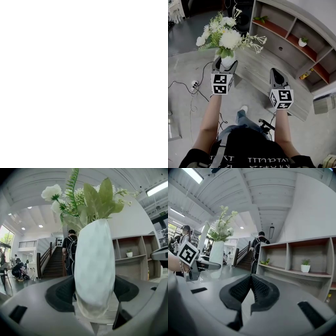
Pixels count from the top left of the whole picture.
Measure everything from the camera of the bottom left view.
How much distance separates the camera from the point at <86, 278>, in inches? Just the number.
2.4

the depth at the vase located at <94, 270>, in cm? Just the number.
6.0

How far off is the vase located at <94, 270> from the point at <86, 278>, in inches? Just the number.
0.7

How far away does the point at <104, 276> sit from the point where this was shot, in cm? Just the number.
5.8

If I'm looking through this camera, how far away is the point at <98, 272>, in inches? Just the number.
2.3

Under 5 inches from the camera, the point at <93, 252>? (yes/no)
Yes

